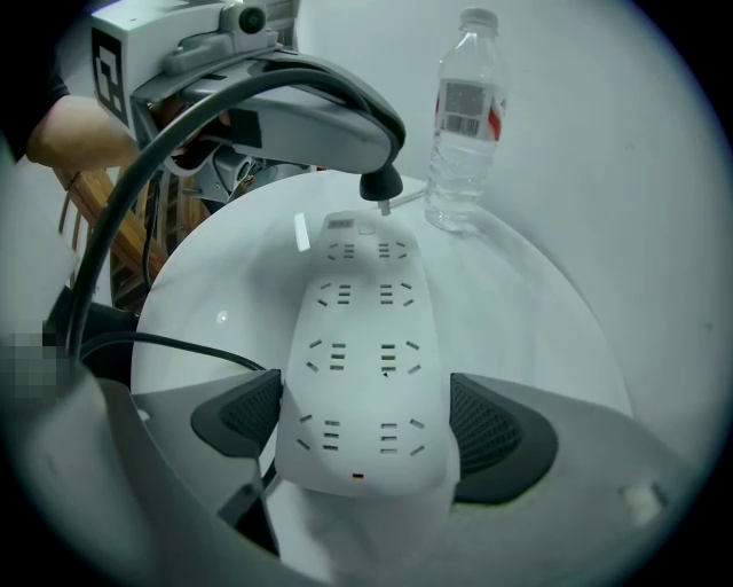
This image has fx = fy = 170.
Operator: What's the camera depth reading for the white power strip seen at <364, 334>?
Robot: Approximately 4.1in.
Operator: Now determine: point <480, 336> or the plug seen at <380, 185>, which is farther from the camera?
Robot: Point <480, 336> sits farther back.
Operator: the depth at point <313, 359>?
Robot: It's about 3.8in away.
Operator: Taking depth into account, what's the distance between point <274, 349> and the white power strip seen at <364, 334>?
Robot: It's about 3.2in.
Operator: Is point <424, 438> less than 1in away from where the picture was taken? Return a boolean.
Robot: False
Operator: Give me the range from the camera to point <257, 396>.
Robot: It's roughly 2.3in from the lens.
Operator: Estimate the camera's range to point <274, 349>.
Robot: About 5.1in from the camera.
